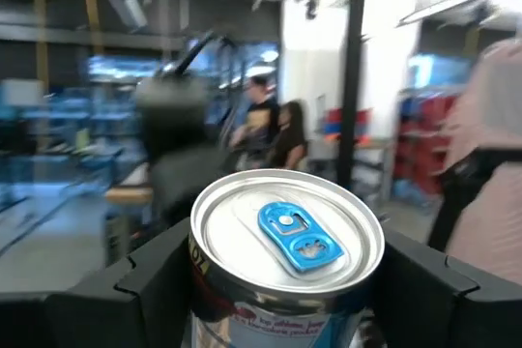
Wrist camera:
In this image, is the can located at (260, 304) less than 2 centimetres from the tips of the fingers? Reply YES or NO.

NO

